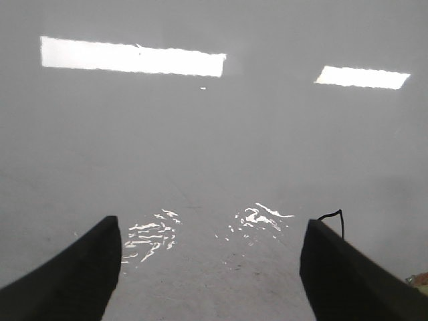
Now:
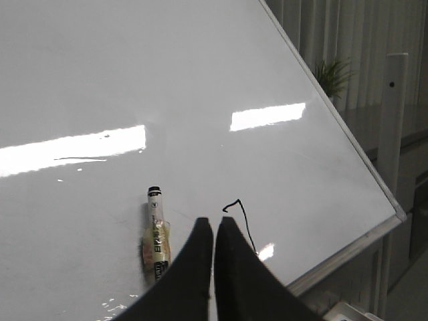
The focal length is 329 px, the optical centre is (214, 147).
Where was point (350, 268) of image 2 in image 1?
out of view
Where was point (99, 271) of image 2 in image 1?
[154, 266]
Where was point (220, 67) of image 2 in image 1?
[365, 22]
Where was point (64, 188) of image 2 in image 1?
[137, 147]
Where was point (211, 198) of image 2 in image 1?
[307, 202]
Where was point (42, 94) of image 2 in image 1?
[136, 11]
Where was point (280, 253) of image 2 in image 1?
hidden
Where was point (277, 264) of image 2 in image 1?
hidden
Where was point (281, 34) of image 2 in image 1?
out of view
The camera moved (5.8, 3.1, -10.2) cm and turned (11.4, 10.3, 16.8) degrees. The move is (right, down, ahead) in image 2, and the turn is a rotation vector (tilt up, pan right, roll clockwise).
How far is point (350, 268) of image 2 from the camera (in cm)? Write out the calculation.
Match in image 1: out of view, so can't triangulate
Depth by eye ≈ 58.3 cm
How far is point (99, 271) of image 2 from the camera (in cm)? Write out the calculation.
Match in image 1: (154, 266)
Lens distortion: small
With the camera's turn undone = (154, 266) rotated by (-11.4, -10.3, -16.8) degrees = (135, 378)
Shift in y = 378 - 271 = 107 px
Pixels from centre = 378 - 147 = 231 px
Depth = (focal length * move down - pixels from centre * move ahead) / shift = (329 * 3.1 - 231 * (-10.2)) / 107 = (1019.9 - (-2356.2)) / 107 = 3376.1 / 107 = 31.6 cm
